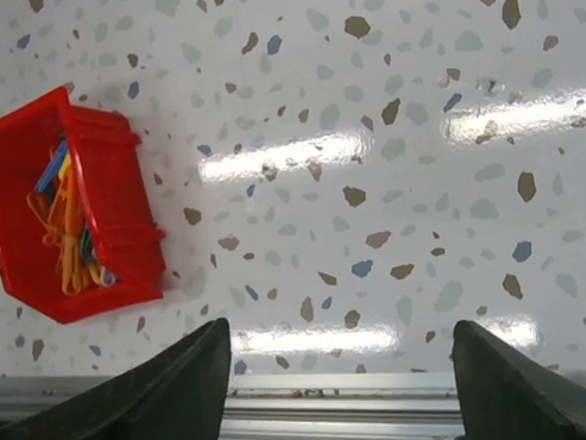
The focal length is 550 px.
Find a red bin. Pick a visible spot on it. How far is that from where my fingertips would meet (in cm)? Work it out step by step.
Where the fingertips would meet: at (340, 333), depth: about 14.9 cm
Red bin: at (10, 147), depth: about 48.7 cm
Forward = object depth - fingertip depth = 48.7 - 14.9 = 33.8 cm
Right of the fingertips: about -29.9 cm
Down from the fingertips: about -12.5 cm
Straight-line distance = sqrt(forward^2 + right^2 + down^2) = sqrt(33.8^2 + (-29.9)^2 + (-12.5)^2) = 46.8 cm
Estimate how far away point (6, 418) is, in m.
0.60
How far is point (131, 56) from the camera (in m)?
0.49
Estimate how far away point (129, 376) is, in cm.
10.2
